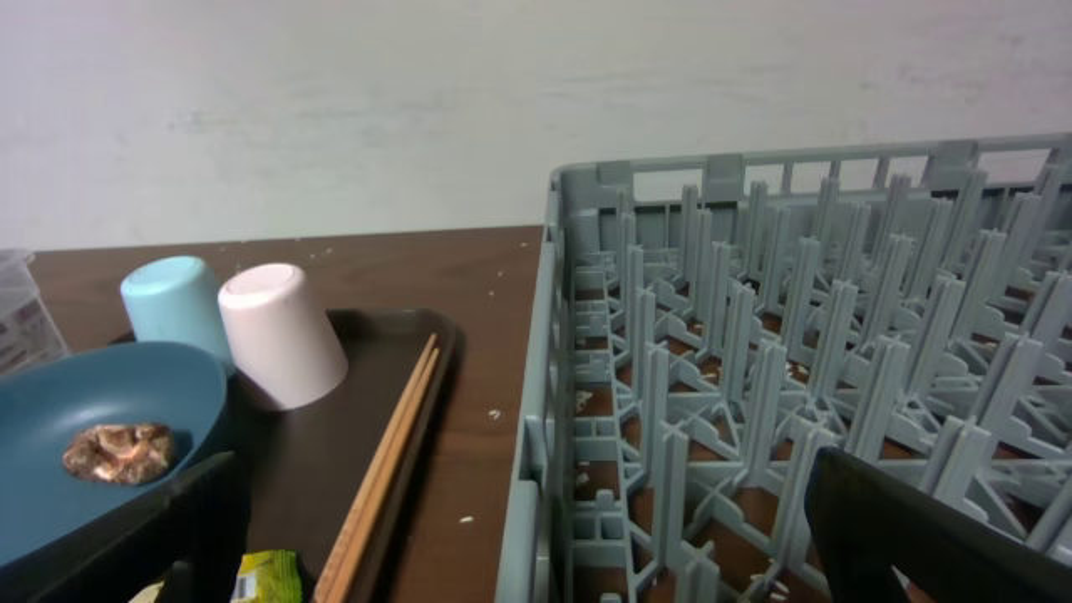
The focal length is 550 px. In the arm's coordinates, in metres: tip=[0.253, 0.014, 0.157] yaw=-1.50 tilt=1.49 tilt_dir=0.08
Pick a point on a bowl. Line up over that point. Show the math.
Bowl: at (131, 382)
Spot straight below the gripper: below the image
Error right in the image ~ -0.291 m
Error up in the image ~ 0.228 m
Image right, in the arm's axes = (cos(yaw), sin(yaw)) = (cos(-1.50), sin(-1.50)) = (0.071, -0.997)
Image up, in the arm's axes = (-sin(yaw), cos(yaw)) = (0.997, 0.071)
Move = error right * image right + error up * image up = -0.291 * (0.071, -0.997) + 0.228 * (0.997, 0.071) = (0.207, 0.306) m
New position = tip + move = (0.253, 0.014) + (0.207, 0.306) = (0.460, 0.320) m
Length of the move = sqrt(0.207**2 + 0.306**2) = 0.369 m
Already lined up (within 0.02 m)? 0.369 >= 0.02, so no
